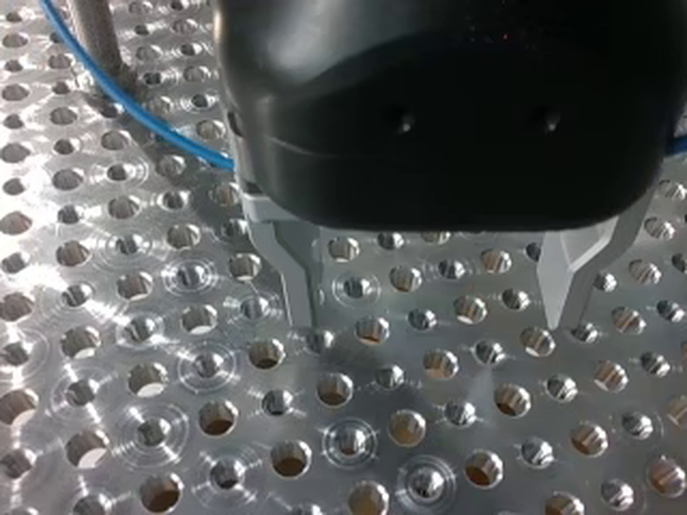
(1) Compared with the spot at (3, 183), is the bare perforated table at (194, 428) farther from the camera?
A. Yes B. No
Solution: B.
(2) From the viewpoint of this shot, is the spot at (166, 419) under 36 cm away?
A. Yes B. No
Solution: A.
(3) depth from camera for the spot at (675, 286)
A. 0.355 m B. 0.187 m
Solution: B.
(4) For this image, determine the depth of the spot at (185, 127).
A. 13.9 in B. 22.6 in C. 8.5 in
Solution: C.
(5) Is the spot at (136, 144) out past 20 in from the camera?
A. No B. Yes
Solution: A.
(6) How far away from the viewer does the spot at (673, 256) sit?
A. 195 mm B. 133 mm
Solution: A.
